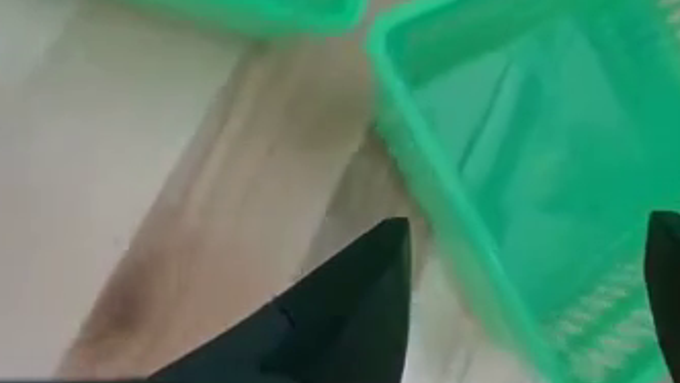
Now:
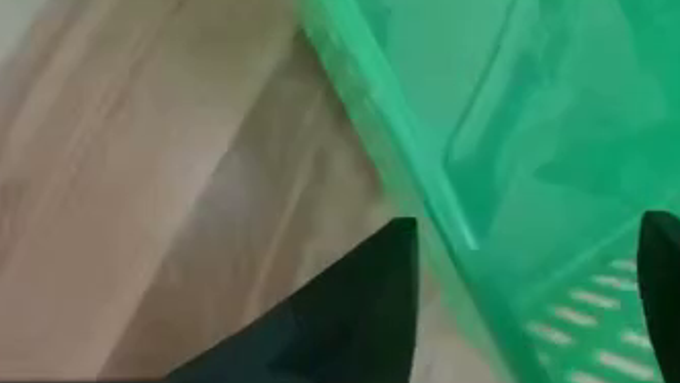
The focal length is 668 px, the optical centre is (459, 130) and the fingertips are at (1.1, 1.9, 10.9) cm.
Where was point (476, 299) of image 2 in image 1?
[500, 307]
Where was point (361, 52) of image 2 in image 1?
[426, 146]
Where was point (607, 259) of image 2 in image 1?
[600, 272]
